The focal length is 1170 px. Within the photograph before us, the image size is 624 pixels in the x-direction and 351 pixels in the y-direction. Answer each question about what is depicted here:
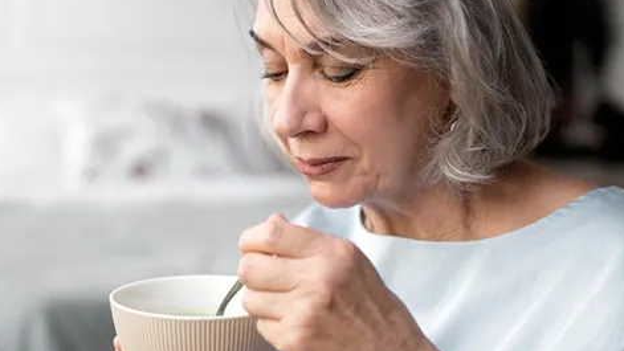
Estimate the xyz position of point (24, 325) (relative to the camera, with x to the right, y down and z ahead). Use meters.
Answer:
(-0.61, 0.32, 2.46)

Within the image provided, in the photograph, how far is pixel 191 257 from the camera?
2.78 meters

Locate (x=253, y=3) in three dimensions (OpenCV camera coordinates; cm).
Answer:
(-5, -16, 107)

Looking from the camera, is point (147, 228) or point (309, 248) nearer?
point (309, 248)

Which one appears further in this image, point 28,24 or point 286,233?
point 28,24

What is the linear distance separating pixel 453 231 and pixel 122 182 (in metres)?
2.79

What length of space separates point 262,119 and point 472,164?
1.00 feet

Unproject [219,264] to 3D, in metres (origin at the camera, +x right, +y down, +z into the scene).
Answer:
(-0.22, 0.21, 2.72)

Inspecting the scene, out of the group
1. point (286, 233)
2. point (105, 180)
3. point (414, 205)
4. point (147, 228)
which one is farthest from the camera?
point (105, 180)

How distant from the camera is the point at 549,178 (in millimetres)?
1064

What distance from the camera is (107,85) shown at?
4.39 meters

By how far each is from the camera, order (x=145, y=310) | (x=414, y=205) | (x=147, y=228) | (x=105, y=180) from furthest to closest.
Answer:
(x=105, y=180) → (x=147, y=228) → (x=414, y=205) → (x=145, y=310)

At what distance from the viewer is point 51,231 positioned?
10.2ft

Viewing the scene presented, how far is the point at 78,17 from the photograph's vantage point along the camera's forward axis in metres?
4.33

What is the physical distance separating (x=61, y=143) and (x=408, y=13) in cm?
326

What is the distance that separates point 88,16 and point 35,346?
6.96 feet

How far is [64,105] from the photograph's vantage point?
4.12 metres

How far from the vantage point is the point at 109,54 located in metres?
4.37

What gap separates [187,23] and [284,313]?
3.80 meters

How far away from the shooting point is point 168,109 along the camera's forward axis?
3.94 meters

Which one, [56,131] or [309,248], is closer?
[309,248]

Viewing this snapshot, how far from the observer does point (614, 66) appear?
9.57m

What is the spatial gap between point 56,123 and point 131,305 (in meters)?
3.34
